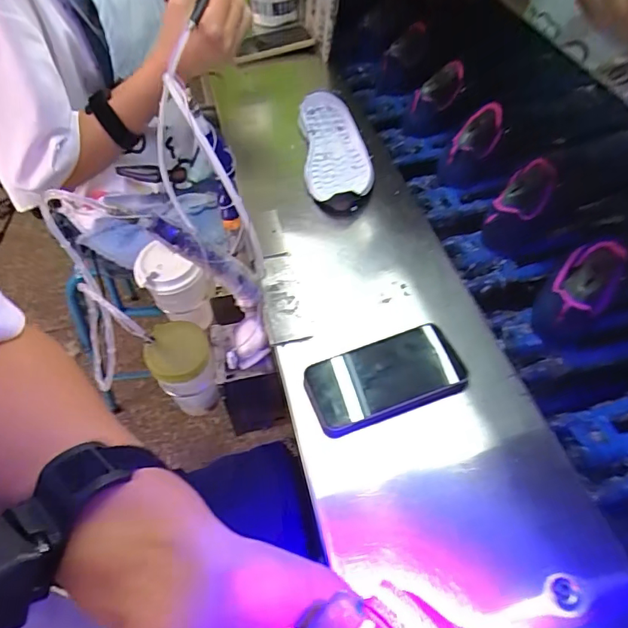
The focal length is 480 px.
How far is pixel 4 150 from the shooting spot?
0.571m

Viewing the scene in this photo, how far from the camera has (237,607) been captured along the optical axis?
21.1cm

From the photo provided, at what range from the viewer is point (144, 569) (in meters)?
0.218

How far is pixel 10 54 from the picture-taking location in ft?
1.677

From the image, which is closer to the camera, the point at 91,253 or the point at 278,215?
the point at 278,215

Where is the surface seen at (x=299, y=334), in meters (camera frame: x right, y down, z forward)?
(-0.016, 0.023, 0.543)

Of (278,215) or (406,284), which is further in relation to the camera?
(278,215)

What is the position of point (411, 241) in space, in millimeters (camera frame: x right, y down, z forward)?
(130, -97, 643)

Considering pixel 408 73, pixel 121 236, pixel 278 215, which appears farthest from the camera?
pixel 408 73

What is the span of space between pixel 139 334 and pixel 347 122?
50.3cm

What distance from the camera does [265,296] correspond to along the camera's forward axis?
1.900 feet

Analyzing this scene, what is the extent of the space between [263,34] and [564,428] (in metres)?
1.065

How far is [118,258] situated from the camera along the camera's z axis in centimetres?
84.5

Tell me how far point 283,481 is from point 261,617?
0.400m

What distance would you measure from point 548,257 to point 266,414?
0.447 m

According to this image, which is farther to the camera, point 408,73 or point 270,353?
point 408,73

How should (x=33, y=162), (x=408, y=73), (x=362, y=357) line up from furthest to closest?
(x=408, y=73), (x=33, y=162), (x=362, y=357)

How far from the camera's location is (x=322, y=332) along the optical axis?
549 mm

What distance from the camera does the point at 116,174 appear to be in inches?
31.20

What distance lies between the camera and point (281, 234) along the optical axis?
25.55 inches

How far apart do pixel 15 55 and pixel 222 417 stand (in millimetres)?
1003

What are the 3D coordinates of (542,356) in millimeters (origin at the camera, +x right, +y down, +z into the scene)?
(274, 51, 575)

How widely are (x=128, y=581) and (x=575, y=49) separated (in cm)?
105.5
